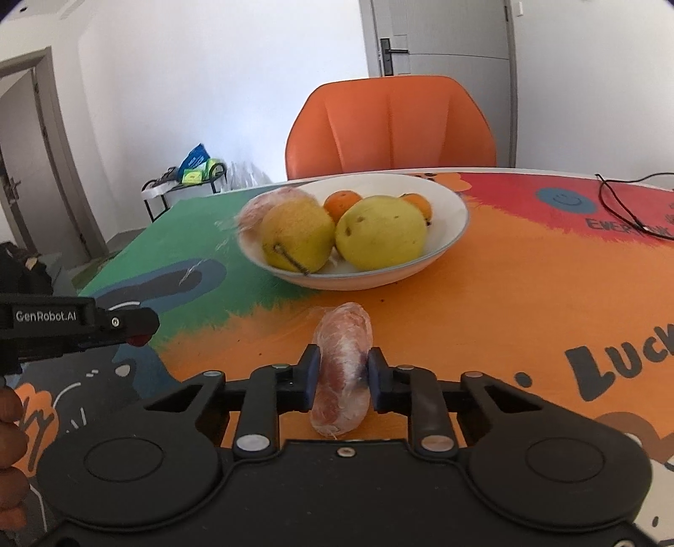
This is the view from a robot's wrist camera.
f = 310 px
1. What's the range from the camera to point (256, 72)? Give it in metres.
About 1.523m
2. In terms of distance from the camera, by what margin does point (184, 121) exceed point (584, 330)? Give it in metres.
About 1.539m
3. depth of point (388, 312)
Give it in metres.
About 0.219m
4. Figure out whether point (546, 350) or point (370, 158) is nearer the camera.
Point (546, 350)
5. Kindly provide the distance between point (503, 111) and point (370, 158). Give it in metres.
About 1.414m
